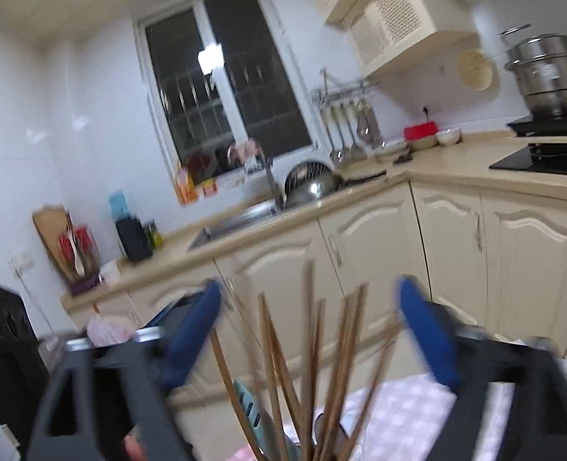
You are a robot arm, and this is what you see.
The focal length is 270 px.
A string stretched from the spot at (x=319, y=263) to the spot at (x=106, y=205) would measure 124.3cm.
From the viewpoint of this photo, the spot at (x=404, y=218) is 108.0cm away.
Relative to the camera, the spot at (x=319, y=263) sits at a depth of 107.1cm.
